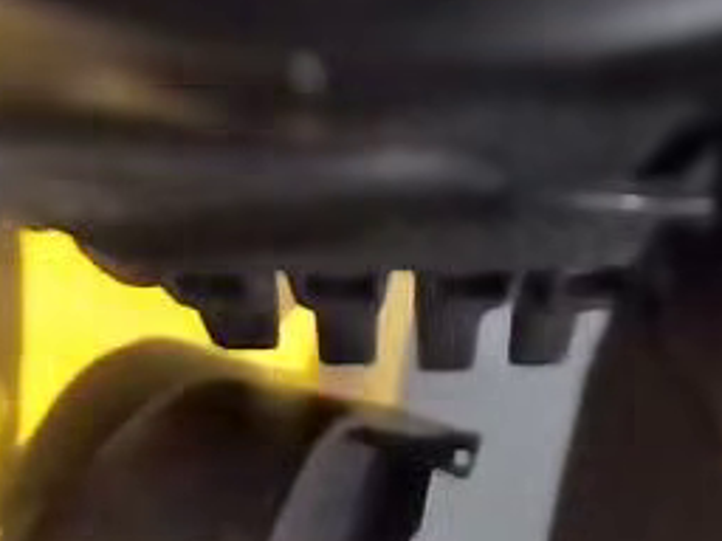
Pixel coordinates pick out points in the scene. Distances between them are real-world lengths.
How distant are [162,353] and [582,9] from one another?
0.394ft

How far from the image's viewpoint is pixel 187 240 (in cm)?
6.7

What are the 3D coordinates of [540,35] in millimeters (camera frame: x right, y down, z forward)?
(9, -12, 46)

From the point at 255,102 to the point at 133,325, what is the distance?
10.3 centimetres

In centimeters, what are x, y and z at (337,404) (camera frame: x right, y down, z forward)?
(-0.4, 2.3, 14.2)

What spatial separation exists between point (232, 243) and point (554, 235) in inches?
0.97

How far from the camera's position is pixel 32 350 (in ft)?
0.406

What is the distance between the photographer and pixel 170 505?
0.124 meters

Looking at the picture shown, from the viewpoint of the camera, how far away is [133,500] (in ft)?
0.406

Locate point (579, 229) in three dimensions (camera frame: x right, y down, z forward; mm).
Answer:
(16, -3, 63)

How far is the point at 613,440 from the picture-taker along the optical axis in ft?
0.199

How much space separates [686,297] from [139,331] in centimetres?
10.9

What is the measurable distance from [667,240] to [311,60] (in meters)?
0.028

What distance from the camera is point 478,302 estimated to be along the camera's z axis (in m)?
0.140

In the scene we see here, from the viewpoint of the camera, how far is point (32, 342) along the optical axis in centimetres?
12.4

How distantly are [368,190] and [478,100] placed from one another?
0.46 inches

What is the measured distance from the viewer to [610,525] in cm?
5.9

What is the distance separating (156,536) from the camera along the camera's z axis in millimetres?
119
